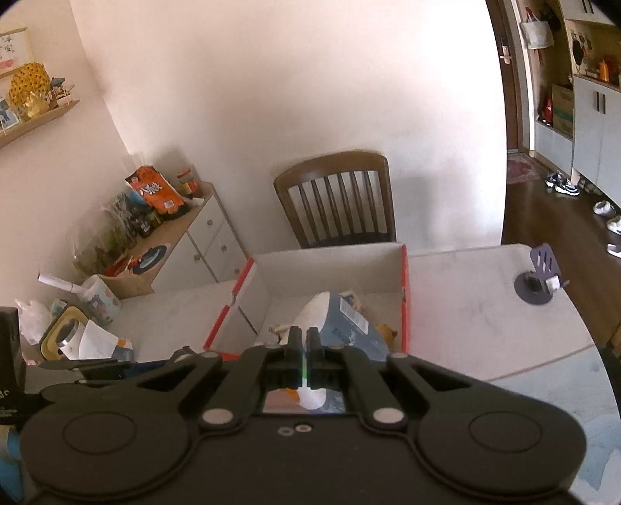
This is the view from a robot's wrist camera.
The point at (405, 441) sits 48 mm from the camera.
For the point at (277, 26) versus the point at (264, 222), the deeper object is the point at (264, 222).
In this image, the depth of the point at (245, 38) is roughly 782 mm.
